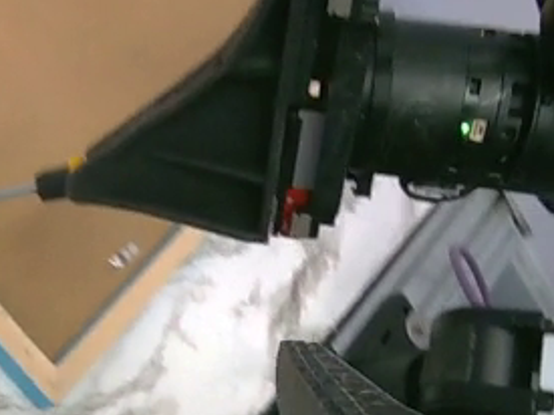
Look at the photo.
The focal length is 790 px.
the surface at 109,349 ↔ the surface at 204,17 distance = 25.4 cm
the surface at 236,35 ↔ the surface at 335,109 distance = 4.4 cm
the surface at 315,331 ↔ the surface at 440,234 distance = 18.9 cm
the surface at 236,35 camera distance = 27.6 cm
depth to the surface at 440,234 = 71.1 cm
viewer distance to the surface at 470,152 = 27.9 cm
